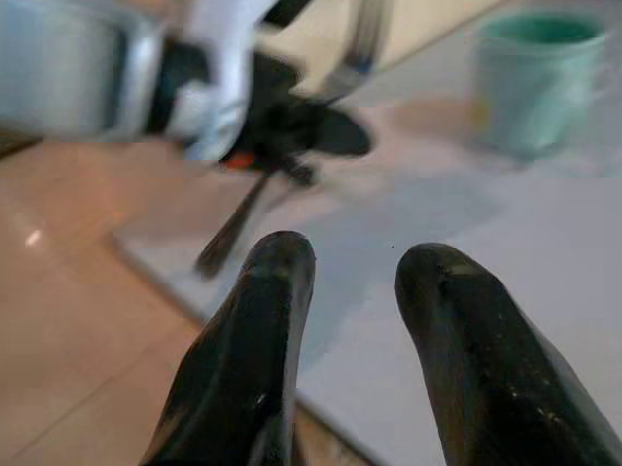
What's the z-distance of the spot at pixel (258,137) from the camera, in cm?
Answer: 22.5cm.
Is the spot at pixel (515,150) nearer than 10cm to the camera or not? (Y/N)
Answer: N.
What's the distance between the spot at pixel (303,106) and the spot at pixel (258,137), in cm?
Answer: 2.8cm.
